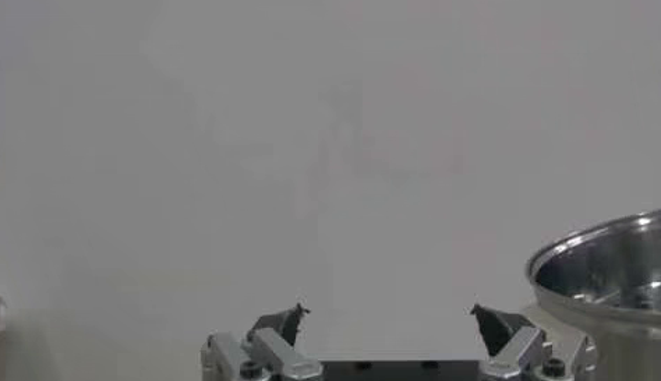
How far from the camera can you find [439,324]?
637 mm

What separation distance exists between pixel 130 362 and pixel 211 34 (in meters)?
0.474

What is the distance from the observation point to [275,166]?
2.072ft

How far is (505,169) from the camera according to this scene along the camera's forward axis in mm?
614

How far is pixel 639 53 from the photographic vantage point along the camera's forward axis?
59.4 cm

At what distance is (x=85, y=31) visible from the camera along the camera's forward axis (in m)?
0.633

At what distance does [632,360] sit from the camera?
25.7 centimetres

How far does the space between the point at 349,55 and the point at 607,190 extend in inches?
15.79

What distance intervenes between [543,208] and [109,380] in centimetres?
66.9

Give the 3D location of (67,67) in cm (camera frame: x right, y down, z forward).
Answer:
(-34.7, -16.2, 63.8)

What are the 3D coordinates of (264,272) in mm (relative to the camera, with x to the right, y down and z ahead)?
(-91, 115, 646)

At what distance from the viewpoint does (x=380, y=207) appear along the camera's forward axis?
628 mm

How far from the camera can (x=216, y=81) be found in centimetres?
62.8

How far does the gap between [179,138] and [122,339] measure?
0.984 ft

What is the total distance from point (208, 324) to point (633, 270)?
0.537 meters

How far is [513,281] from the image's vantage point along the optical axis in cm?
62.6

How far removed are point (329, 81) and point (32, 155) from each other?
1.361 ft

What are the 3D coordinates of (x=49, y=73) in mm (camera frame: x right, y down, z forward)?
(-371, -154, 640)
